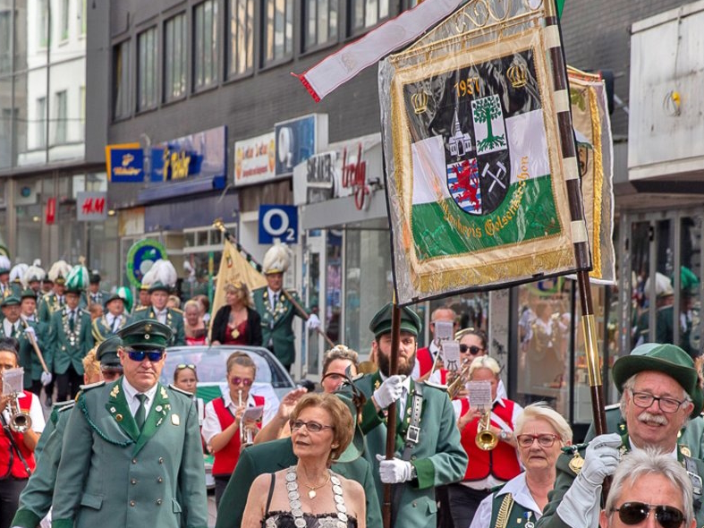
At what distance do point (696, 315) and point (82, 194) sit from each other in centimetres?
3243

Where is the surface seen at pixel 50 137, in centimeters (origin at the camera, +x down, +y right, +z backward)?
(-314, -749, -5533)

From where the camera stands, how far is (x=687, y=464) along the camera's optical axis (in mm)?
5710

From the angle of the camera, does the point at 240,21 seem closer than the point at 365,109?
No

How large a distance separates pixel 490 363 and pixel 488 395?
80cm

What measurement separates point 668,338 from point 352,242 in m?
12.7

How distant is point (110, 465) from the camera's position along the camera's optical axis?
9285mm

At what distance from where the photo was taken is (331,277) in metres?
35.9

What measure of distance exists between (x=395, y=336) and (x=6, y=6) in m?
51.4

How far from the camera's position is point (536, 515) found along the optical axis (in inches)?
303

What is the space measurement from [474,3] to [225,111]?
35.4 metres

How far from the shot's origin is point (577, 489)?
18.0ft

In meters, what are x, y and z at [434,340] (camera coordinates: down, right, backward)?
(0.51, 0.55, -14.88)

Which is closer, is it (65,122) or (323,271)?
(323,271)

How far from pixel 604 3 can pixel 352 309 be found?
10.5 metres

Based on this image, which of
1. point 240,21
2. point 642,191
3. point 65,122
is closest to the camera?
point 642,191

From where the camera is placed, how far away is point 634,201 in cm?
2322

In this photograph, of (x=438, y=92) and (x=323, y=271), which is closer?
(x=438, y=92)

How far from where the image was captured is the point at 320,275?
3630 centimetres

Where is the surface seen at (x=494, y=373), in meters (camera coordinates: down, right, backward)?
(0.61, 0.79, -12.34)

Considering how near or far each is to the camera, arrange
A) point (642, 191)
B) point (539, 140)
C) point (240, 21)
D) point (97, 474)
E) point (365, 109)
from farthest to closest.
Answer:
point (240, 21), point (365, 109), point (642, 191), point (97, 474), point (539, 140)

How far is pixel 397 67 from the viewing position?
8.07 metres

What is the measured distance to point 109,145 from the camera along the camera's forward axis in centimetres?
4997
